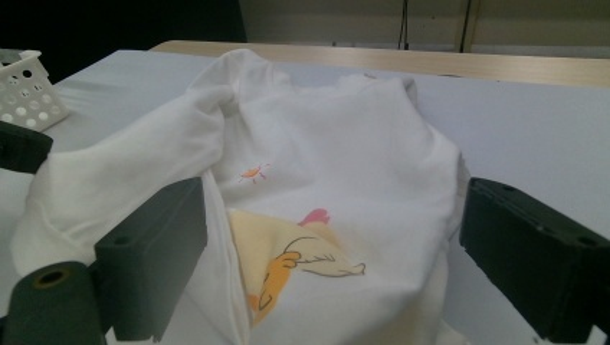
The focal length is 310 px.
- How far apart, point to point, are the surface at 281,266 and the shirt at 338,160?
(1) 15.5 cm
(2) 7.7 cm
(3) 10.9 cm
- 3
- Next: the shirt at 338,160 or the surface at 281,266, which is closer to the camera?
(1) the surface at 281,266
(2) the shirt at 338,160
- 1
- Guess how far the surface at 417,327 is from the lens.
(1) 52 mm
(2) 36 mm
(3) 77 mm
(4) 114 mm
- 4
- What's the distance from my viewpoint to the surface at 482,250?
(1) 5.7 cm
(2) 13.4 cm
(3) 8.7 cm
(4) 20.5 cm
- 3
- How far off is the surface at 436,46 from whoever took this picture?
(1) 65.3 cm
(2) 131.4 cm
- 2
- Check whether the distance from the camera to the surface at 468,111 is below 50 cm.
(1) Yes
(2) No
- 1
